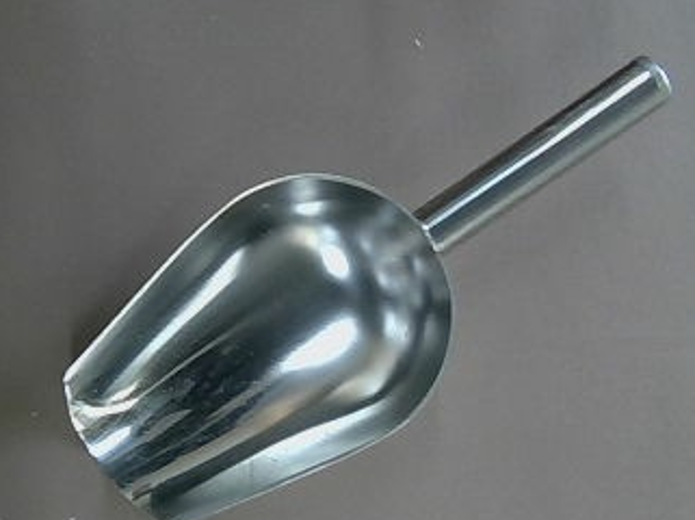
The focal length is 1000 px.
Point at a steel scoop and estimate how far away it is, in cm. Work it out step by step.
Pixel: (271, 349)
Endpoints: (287, 176), (449, 338)
Size in pixels = sqrt((449 - 287)^2 + (338 - 176)^2) = 229 px
True size: about 7.8 cm
Depth = focal length * true size / size in pixels = 1000 * 7.8 / 229 = 34.1 cm
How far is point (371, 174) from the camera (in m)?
0.384
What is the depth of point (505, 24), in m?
0.385
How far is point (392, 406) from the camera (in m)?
0.351
